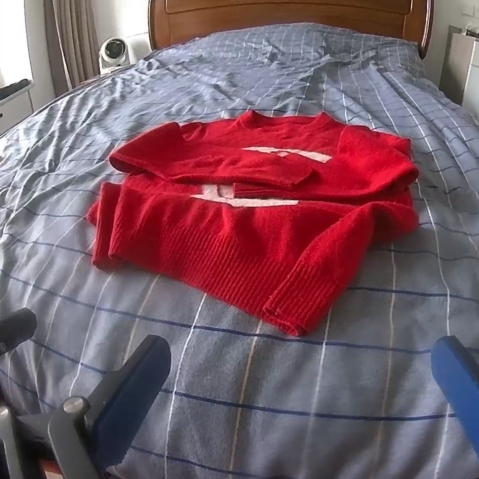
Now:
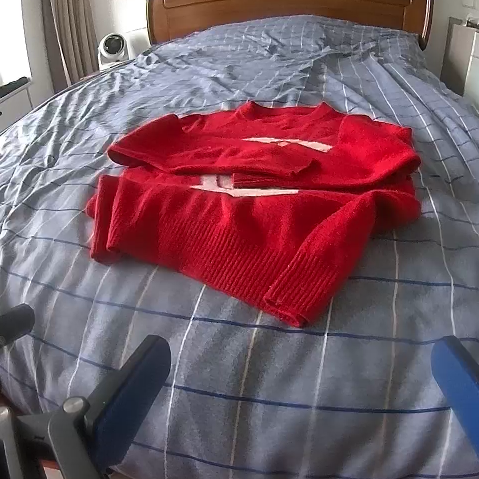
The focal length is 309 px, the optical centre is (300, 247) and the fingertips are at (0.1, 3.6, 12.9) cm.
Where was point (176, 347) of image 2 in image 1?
[177, 354]
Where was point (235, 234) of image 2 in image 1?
[236, 244]
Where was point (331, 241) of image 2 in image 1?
[330, 252]
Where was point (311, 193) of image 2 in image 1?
[311, 204]
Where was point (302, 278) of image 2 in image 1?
[301, 289]
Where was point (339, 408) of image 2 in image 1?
[337, 415]
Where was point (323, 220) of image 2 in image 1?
[322, 231]
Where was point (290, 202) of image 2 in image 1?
[290, 213]
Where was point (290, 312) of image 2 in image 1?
[289, 322]
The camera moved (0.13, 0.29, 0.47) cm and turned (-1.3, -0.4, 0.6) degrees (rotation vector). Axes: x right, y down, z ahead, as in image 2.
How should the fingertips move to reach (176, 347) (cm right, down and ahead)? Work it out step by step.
Match in image 1: (177, 354)
Lens distortion: too large to triangulate
Depth: about 19.1 cm
Right of the camera: about -8.4 cm
Down from the camera: about 6.8 cm
Offset = (right, down, depth) - fingertips = (-8.4, 6.8, 19.1) - (0.1, 3.6, 12.9) = (-8.5, 3.2, 6.2) cm
Is that point where the fingertips would close? no
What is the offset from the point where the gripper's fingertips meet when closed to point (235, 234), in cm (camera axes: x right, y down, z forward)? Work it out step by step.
Match in image 1: (236, 244)
Lens distortion: small
Corrected for the turn = (236, 244) rotated by (1.3, 0.4, -0.6) degrees = (238, 238)
Parallax in y = 238 - 234 = 4 px, too small to triangulate
Depth: about 24.9 cm
Right of the camera = (x - centre x) * depth / focal length = (235 - 300) * 24.9 / 309 = -5.2 cm
Down from the camera = (y - centre y) * depth / focal length = (234 - 247) * 24.9 / 309 = -1.0 cm
Offset = (right, down, depth) - fingertips = (-5.2, -1.0, 24.9) - (0.1, 3.6, 12.9) = (-5.3, -4.6, 12.0) cm
Is that point where the fingertips would close? no
